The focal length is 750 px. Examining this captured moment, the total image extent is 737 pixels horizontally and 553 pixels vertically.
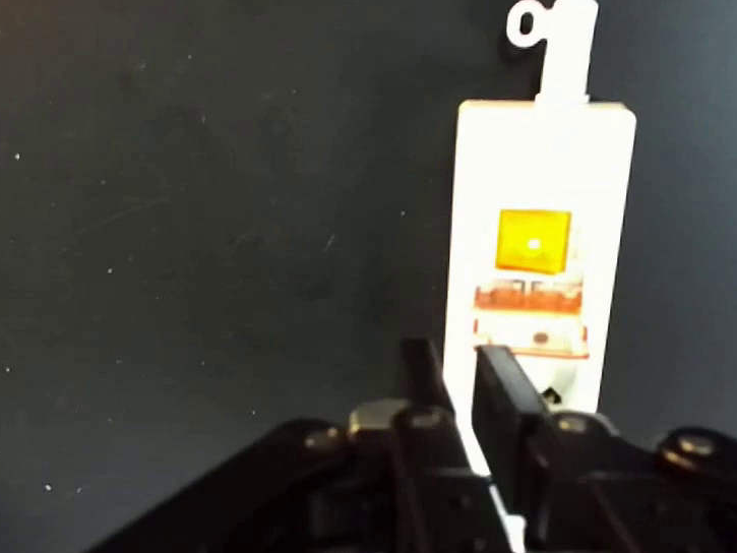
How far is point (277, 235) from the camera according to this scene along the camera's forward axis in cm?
28.6

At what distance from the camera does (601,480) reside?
0.348 feet

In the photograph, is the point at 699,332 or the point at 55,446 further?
the point at 55,446

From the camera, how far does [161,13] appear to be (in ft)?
0.88

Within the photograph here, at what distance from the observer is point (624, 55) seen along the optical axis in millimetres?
251

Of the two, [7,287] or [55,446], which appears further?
[55,446]

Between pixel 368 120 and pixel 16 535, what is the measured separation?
263 millimetres

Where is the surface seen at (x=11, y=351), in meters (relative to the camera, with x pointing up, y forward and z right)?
(-0.033, 0.319, -0.158)

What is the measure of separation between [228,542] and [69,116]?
234 millimetres

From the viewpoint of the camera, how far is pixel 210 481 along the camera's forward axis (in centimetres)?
10.7

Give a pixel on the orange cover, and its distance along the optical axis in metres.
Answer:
(533, 323), 0.241 metres

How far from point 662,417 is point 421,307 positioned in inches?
3.88

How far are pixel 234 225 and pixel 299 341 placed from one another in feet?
0.17

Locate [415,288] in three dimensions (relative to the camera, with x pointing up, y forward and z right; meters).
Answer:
(-0.005, 0.285, 0.017)

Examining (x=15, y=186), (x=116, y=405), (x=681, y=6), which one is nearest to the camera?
(x=681, y=6)

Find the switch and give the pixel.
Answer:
(533, 247)

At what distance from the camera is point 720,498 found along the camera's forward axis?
4.52 inches

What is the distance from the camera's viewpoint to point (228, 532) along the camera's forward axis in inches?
3.73

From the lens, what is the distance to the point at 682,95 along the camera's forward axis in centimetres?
25.2
